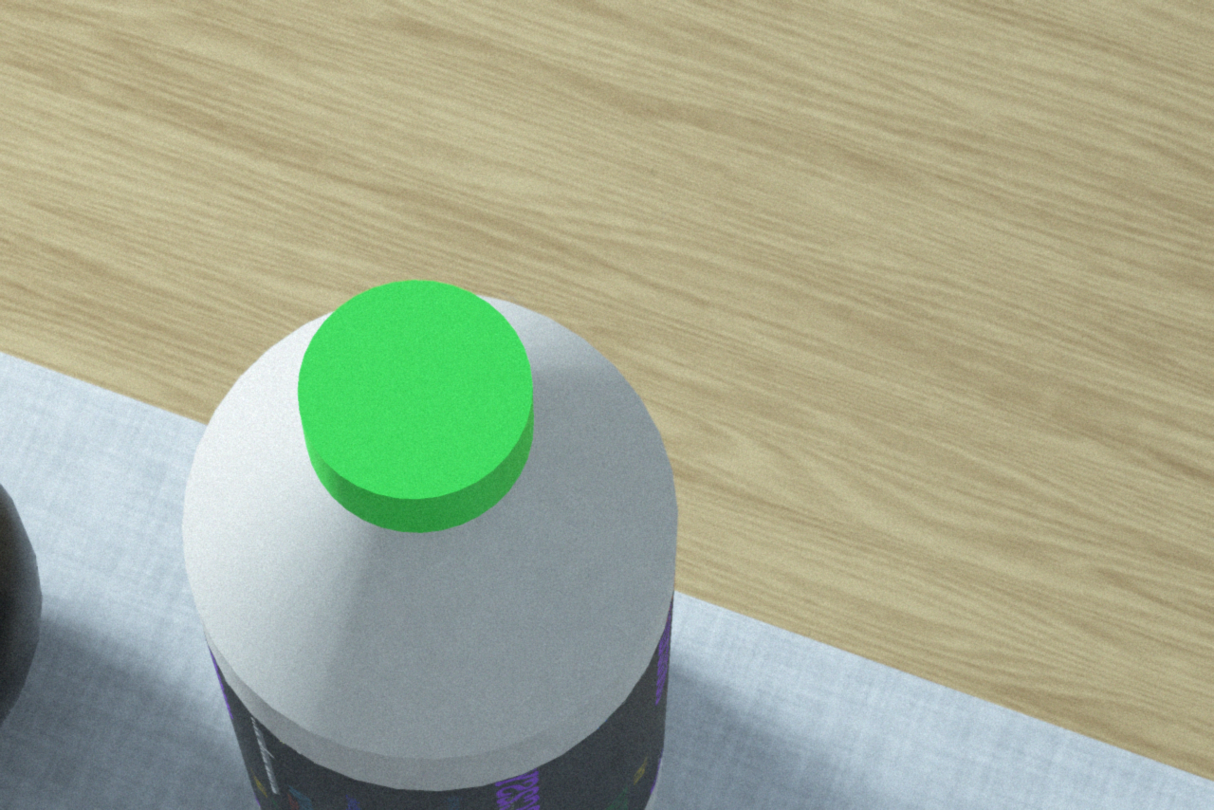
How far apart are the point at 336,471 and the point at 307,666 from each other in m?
0.044

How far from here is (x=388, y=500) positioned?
476 millimetres

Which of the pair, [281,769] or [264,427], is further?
[281,769]

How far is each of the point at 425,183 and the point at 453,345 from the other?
1097 mm

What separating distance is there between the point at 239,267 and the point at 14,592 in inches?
38.15

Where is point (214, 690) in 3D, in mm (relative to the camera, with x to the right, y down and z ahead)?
(-66, 48, 638)

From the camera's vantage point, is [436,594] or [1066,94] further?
[1066,94]

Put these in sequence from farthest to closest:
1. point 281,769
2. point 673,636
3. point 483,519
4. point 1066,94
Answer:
point 1066,94
point 673,636
point 281,769
point 483,519

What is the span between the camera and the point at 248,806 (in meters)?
0.631

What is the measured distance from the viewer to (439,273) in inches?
61.39

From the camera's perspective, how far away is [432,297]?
1.589 ft

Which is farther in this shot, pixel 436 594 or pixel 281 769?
pixel 281 769

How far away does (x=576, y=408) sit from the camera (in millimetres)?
513

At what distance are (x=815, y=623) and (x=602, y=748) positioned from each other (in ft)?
3.164

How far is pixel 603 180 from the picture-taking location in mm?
1575

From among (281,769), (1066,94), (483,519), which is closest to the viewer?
(483,519)

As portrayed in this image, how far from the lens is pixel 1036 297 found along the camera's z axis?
1557mm

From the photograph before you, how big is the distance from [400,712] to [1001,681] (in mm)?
1007

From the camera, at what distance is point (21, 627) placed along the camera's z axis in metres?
0.599

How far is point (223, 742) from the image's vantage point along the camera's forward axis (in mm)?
635

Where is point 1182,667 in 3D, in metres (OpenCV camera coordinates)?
(0.229, 0.104, 1.499)

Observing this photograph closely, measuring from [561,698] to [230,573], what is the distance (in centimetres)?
4.8

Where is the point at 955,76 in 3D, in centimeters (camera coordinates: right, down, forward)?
(14.7, -13.9, 159.3)
